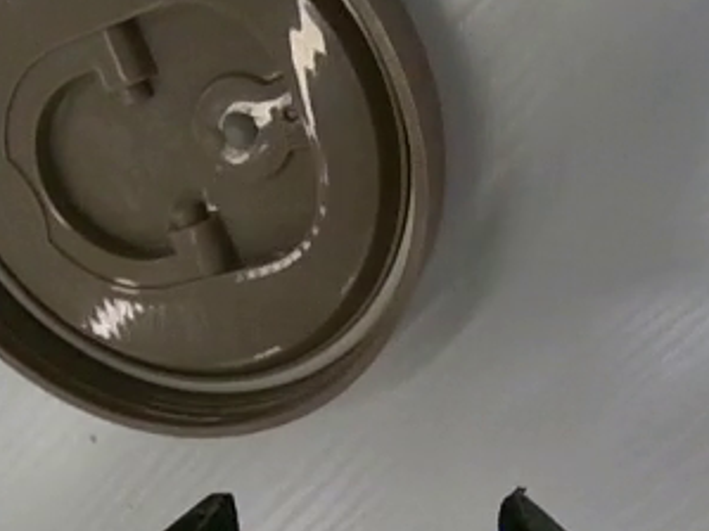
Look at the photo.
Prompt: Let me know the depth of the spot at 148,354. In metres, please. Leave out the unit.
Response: 0.205

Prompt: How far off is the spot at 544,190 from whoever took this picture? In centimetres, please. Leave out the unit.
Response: 17.3

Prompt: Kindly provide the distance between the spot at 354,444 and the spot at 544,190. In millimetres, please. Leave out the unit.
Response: 74

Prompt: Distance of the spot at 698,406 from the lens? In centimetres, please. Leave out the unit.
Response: 18.2

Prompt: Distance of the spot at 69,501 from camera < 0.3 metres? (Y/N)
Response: Y

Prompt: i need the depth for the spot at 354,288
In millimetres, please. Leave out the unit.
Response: 182

